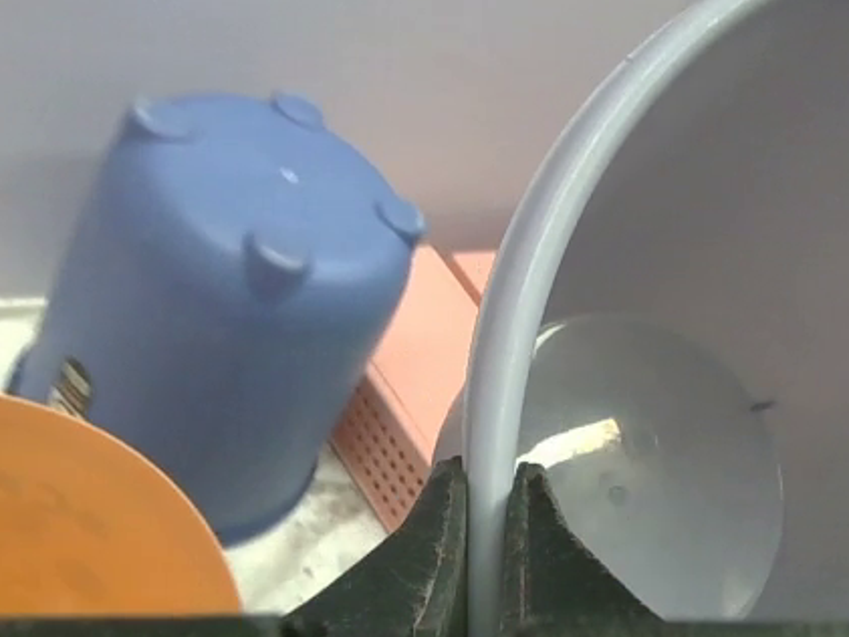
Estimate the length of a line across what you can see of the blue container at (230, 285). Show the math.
Physical span ≈ 19.6 cm
Edges: (77, 226), (362, 369)
Span in pixels = √((362 - 77)² + (369 - 226)²) = 319 px
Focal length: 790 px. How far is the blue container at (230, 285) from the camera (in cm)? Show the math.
Distance from the camera = focal length · physical span / span in pixels = 790 · 19.6 / 319 = 48.5 cm
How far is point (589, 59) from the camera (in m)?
0.85
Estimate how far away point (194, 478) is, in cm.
54.7
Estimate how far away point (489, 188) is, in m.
0.93
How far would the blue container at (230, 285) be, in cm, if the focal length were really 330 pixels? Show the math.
Distance from the camera = focal length · physical span / span in pixels = 330 · 19.6 / 319 = 20.3 cm
